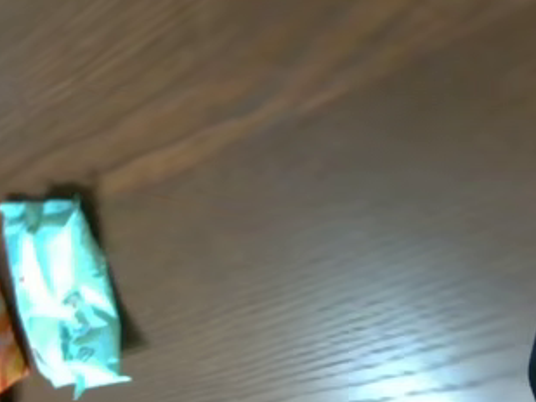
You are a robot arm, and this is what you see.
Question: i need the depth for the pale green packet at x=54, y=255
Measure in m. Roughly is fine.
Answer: about 0.35 m

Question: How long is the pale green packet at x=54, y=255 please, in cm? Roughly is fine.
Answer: about 12 cm

